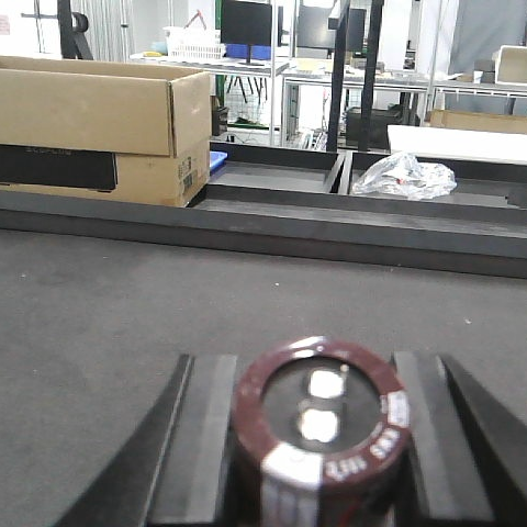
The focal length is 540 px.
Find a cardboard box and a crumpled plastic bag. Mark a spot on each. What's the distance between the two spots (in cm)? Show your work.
Cardboard box: at (83, 126), depth ≈ 97.2 cm
Crumpled plastic bag: at (407, 176), depth ≈ 167.4 cm
Gap across the image ≈ 70.1 cm
Depth gap = 167.4 - 97.2 = 70.2 cm
Straight-line distance = √(gap across the image² + depth gap²) = √(70.1² + 70.2²) = 99.2 cm
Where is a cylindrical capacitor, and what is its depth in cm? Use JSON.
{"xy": [321, 428], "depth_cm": 8.7}
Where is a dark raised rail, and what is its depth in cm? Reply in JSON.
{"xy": [314, 225], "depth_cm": 96.5}
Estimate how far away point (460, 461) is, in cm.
8.4
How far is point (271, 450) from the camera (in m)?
0.082
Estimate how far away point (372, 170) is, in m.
1.727
